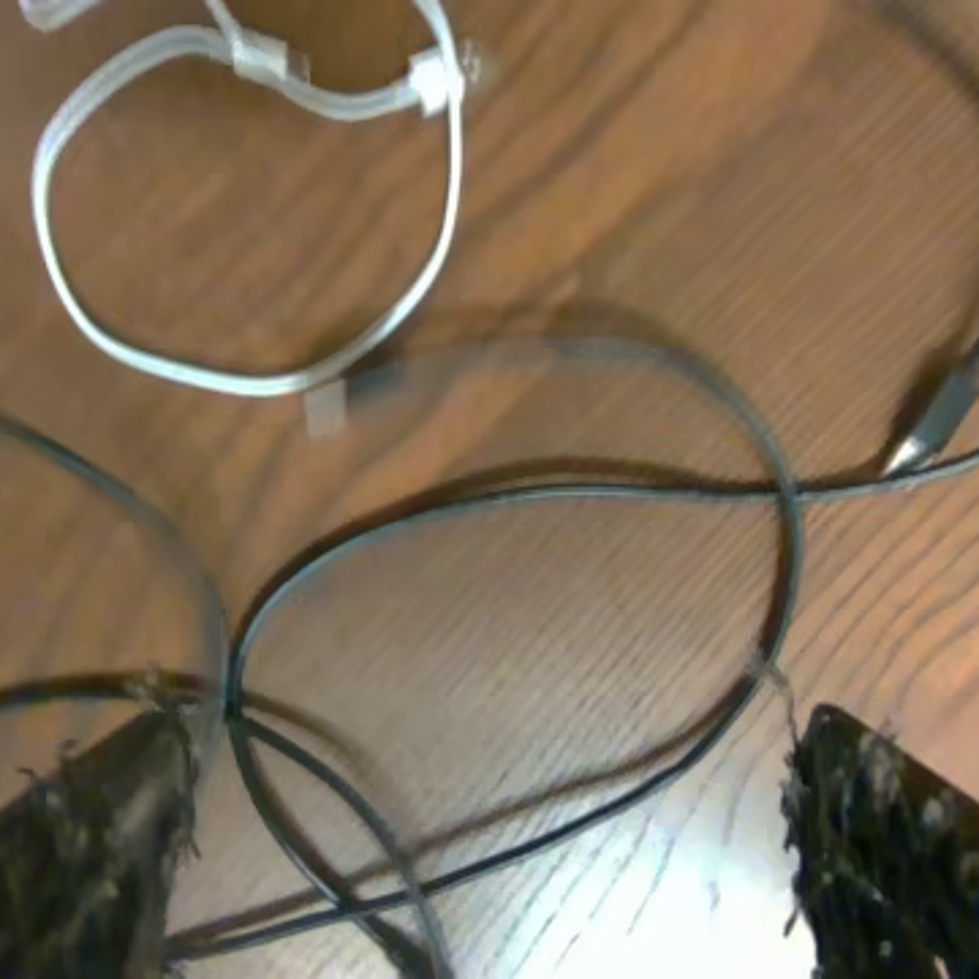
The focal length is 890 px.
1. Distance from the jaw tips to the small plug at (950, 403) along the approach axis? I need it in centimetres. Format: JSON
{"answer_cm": 20.1}
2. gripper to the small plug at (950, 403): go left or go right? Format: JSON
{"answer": "right"}
